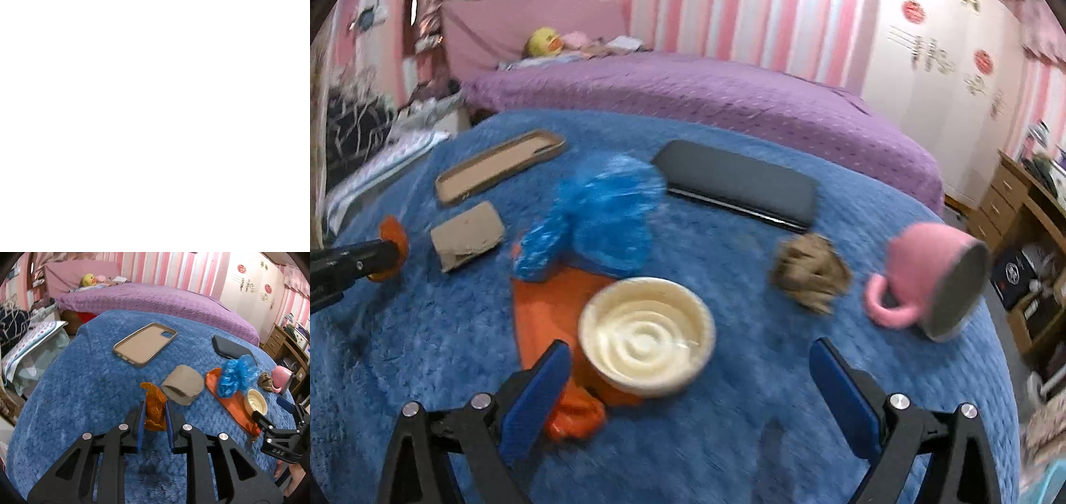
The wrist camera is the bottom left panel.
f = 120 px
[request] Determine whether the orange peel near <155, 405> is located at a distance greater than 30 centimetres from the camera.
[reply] No.
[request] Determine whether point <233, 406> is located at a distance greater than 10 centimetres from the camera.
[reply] Yes.
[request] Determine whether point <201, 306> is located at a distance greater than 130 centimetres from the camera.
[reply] No.
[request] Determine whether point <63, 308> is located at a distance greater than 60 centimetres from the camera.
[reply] Yes.
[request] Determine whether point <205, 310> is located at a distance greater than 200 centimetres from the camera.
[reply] No.
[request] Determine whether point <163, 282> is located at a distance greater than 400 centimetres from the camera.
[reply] No.
